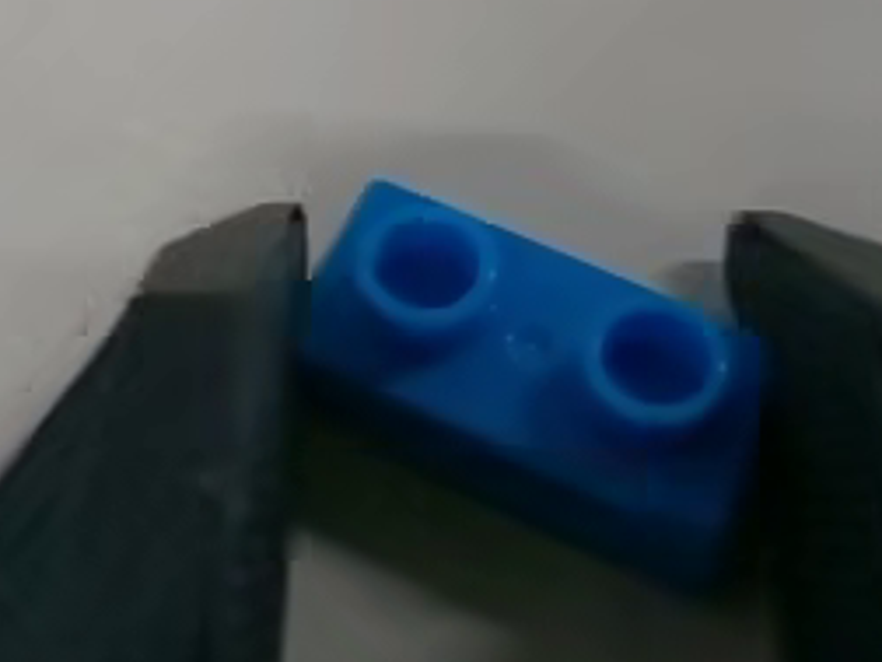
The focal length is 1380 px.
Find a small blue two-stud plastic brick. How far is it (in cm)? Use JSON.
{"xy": [537, 376], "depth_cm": 9.5}
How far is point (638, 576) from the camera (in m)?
0.088
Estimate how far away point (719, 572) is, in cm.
8.8
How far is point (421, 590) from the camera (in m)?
0.089
